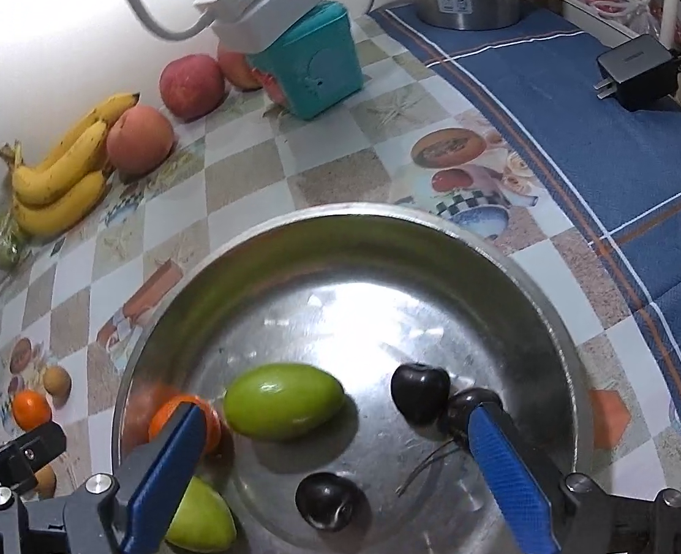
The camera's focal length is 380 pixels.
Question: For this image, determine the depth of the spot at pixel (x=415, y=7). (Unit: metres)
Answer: It's roughly 0.358 metres from the lens.

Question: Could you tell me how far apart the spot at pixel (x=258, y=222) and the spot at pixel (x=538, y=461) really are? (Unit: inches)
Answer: roughly 8.7 inches

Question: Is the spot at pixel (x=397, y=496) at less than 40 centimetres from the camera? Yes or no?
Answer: Yes

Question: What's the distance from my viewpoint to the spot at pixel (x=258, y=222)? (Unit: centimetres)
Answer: About 25.2 centimetres.

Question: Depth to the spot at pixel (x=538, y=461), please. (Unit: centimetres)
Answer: It's about 7.5 centimetres away.

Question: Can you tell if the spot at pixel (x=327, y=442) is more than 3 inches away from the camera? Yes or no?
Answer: Yes

